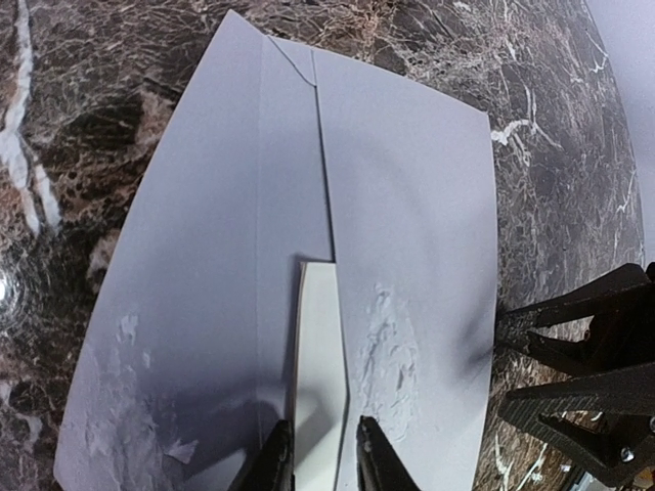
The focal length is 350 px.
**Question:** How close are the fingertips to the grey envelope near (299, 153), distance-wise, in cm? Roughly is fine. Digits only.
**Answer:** 8

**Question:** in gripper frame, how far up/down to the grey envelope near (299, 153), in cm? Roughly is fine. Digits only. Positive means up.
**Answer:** 7

